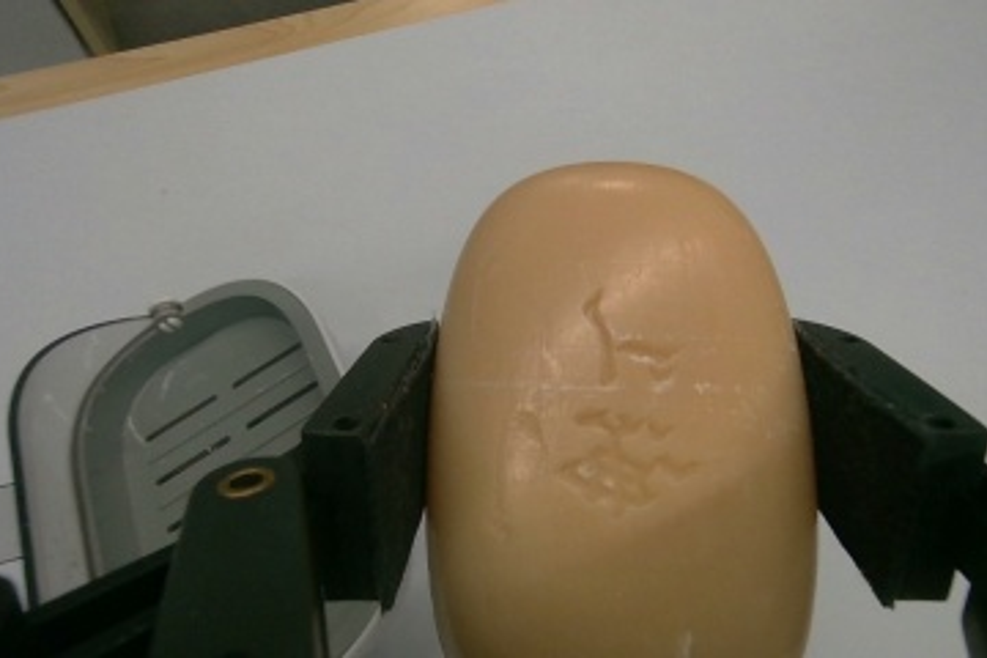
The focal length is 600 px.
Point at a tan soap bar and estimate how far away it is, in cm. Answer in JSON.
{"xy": [623, 472], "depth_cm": 7.5}
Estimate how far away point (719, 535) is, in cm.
7.3
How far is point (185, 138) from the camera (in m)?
0.303
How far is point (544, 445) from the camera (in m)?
0.076
